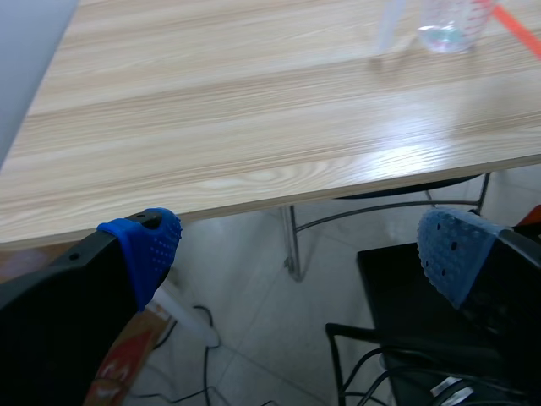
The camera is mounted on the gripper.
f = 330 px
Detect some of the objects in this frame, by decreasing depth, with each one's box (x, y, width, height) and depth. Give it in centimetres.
black chair: [281, 173, 209, 110]; 100.7 cm
black cable: [357, 366, 167, 40]; 42.8 cm
black chair: [325, 222, 216, 184]; 40.2 cm
clear measuring cup: [418, 0, 78, 53]; 38.5 cm
translucent white plastic stick: [376, 0, 30, 54]; 38.1 cm

